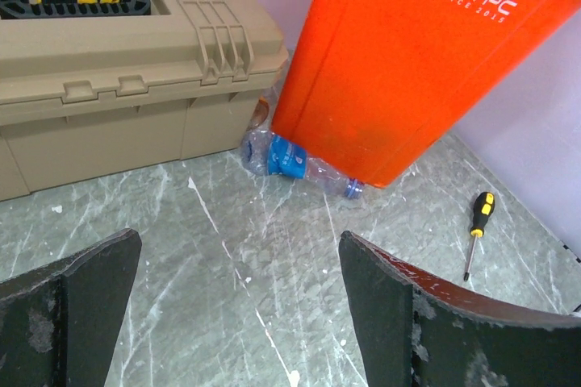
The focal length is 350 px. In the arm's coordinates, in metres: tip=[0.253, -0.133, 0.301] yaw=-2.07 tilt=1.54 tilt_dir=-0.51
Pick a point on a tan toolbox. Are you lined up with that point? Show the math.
Tan toolbox: at (60, 101)
Where the gripper would land if it went straight down: (179, 369)
Offset right in the picture ≈ -0.148 m
Offset up in the picture ≈ 0.184 m
Picture right, in the arm's axes = (cos(yaw), sin(yaw)) = (cos(-2.07), sin(-2.07)) = (-0.479, -0.878)
Picture up, in the arm's axes = (-sin(yaw), cos(yaw)) = (0.878, -0.479)
Move = offset right · picture right + offset up · picture up = -0.148 · (-0.479, -0.878) + 0.184 · (0.878, -0.479) = (0.232, 0.042) m
Target = tip + move = (0.253, -0.133) + (0.232, 0.042) = (0.485, -0.091) m
Distance to move = √(0.232² + 0.042²) = 0.236 m
Lined up (within 0.02 m)? 0.236 ≥ 0.02, so no
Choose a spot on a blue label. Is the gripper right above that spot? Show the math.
Blue label: at (285, 157)
Where the gripper would land if it went straight down: (179, 369)
Offset right in the picture ≈ 0.116 m
Offset up in the picture ≈ 0.287 m
Picture right, in the arm's axes = (cos(yaw), sin(yaw)) = (cos(-2.07), sin(-2.07)) = (-0.479, -0.878)
Picture up, in the arm's axes = (-sin(yaw), cos(yaw)) = (0.878, -0.479)
Move = offset right · picture right + offset up · picture up = 0.116 · (-0.479, -0.878) + 0.287 · (0.878, -0.479) = (0.196, -0.239) m
Target = tip + move = (0.253, -0.133) + (0.196, -0.239) = (0.449, -0.372) m
Distance to move = √(0.196² + (-0.239)²) = 0.309 m
Lined up (within 0.02 m)? 0.309 ≥ 0.02, so no
